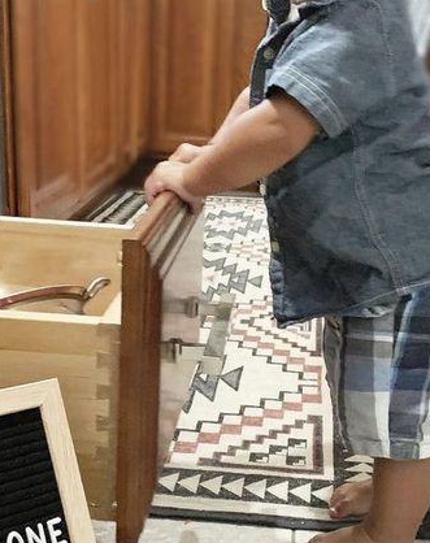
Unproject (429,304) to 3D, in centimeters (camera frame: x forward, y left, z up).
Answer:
(94, -22, -3)

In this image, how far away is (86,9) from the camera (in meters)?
2.23

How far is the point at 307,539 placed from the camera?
41.7 inches

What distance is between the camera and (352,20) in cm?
84

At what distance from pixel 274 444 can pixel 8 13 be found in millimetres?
965

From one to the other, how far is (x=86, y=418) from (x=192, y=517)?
408mm

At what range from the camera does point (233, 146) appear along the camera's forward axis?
0.85 metres

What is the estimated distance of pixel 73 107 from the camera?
7.07 feet

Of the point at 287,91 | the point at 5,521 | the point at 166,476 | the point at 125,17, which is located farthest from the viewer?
the point at 125,17

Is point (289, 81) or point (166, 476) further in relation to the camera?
point (166, 476)

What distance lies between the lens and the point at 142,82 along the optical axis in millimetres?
2839

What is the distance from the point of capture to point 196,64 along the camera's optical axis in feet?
9.19

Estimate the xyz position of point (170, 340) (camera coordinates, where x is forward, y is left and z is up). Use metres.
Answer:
(0.82, 0.04, -0.06)

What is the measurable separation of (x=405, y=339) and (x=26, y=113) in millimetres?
1106

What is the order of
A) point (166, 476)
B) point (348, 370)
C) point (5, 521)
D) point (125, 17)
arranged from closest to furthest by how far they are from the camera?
point (5, 521) < point (348, 370) < point (166, 476) < point (125, 17)

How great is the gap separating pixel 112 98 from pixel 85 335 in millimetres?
1915

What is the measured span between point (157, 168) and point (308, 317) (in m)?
0.22

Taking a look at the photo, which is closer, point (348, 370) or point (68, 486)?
point (68, 486)

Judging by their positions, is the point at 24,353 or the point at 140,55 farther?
the point at 140,55

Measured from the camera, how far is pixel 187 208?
889 millimetres

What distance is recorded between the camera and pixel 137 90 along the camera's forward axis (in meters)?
2.79

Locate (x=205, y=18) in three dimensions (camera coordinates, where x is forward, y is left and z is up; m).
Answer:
(2.77, 0.03, 0.75)

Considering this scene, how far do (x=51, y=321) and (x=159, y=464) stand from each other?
0.20 metres
